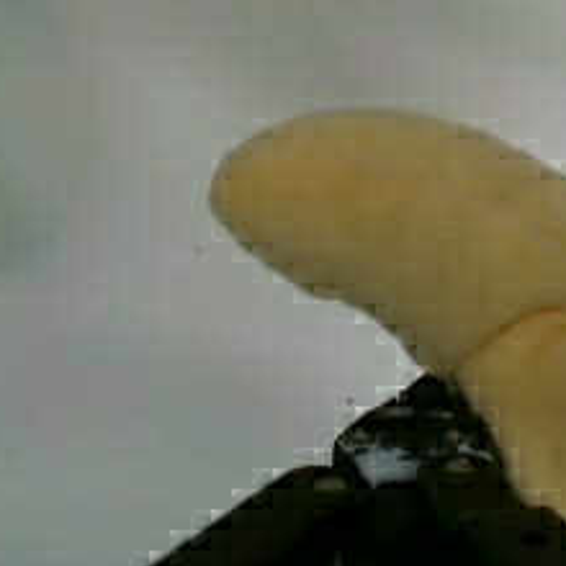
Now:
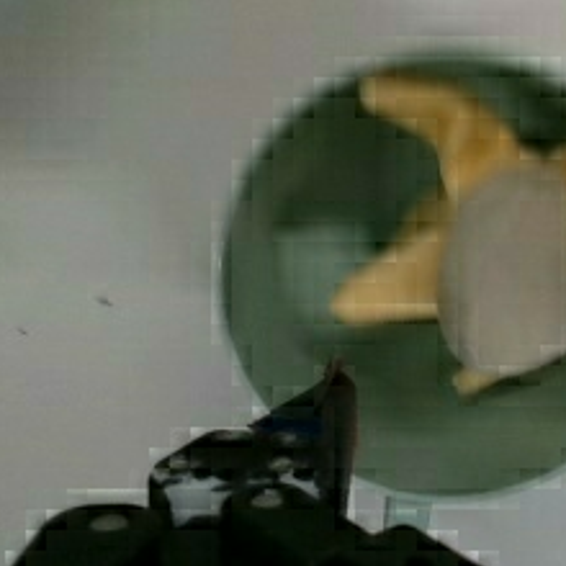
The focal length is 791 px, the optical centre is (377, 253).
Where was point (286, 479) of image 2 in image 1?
on the gripper
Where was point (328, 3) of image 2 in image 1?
out of view
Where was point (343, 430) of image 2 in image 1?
on the gripper
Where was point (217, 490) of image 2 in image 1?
on the gripper
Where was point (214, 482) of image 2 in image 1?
on the gripper
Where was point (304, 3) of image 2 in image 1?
out of view
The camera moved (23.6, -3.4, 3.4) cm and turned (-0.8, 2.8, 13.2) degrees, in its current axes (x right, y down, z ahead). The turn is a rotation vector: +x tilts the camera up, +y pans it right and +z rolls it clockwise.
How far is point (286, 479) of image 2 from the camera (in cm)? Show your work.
In image 1: it moves with the camera, so can't triangulate
Depth by eye ~ 10.8 cm
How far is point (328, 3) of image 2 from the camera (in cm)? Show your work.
In image 1: out of view, so can't triangulate
Depth by eye ~ 30.4 cm
